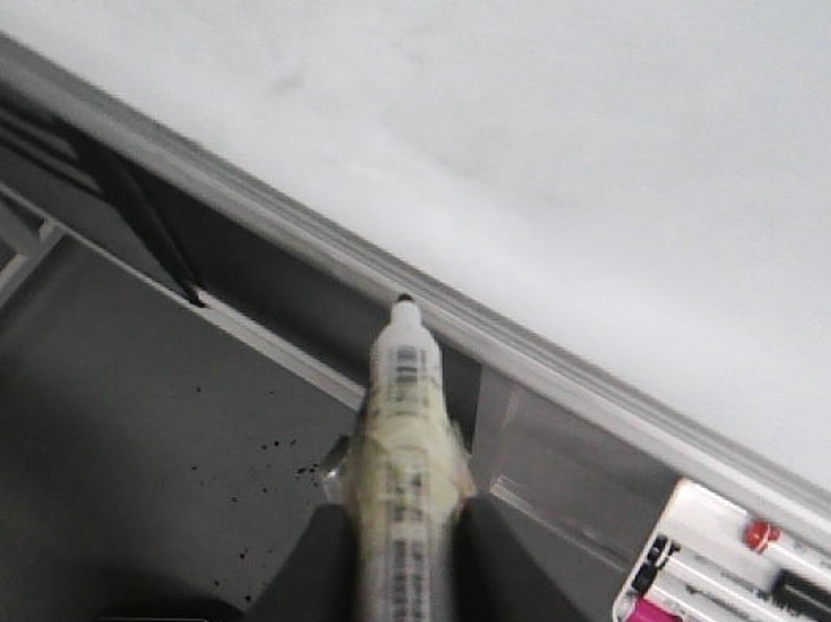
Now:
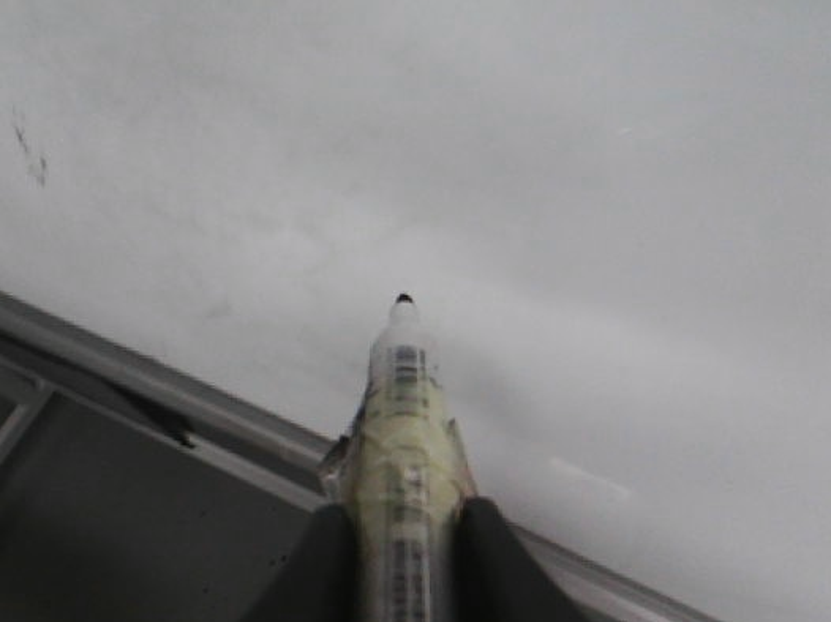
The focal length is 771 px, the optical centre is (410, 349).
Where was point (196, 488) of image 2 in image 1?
[194, 365]
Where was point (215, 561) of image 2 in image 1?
[207, 439]
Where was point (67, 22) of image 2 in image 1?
out of view
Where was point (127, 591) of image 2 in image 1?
[115, 457]
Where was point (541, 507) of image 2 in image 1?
[645, 348]
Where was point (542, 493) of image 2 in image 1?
[652, 331]
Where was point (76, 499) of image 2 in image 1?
[70, 361]
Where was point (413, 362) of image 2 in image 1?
moved
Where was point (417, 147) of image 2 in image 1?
out of view
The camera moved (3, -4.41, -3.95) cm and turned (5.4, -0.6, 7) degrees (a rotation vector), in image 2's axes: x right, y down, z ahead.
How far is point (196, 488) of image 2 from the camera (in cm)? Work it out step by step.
In image 1: (194, 365)
Lens distortion: small
Corrected for the turn = (194, 365) rotated by (-5.4, 0.6, -7) degrees = (209, 464)
Parallax in y = 464 - 488 = -24 px
Pixels from centre = 464 - 349 = 115 px
Depth = (focal length * move down - pixels from centre * move ahead) / parallax = (771 * (-4.41) - 115 * (-3.95)) / (-24) = (-3400.11 - (-454.25)) / (-24) = -2945.86 / (-24) = 122.7 cm
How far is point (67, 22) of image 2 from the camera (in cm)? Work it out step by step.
In image 1: out of view, so can't triangulate
Depth ≈ 27.3 cm
